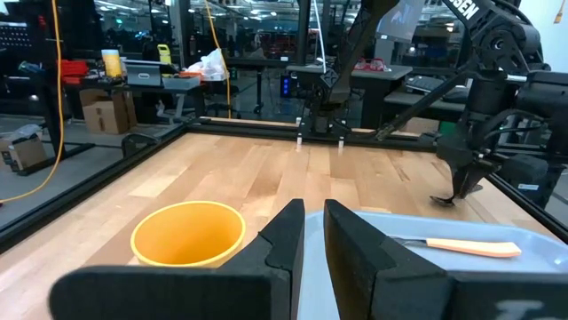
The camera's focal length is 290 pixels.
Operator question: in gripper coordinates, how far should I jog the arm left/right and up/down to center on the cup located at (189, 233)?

left 3.7 in, then down 3.4 in

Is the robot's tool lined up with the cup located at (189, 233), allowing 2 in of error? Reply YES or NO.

NO

